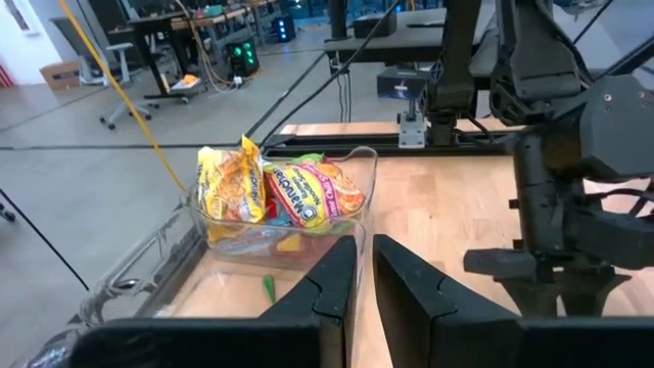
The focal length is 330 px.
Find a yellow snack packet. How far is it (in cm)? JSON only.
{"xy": [230, 169], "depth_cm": 43.9}
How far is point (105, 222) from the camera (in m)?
2.127
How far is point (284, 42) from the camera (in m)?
5.718
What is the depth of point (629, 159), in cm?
21.9
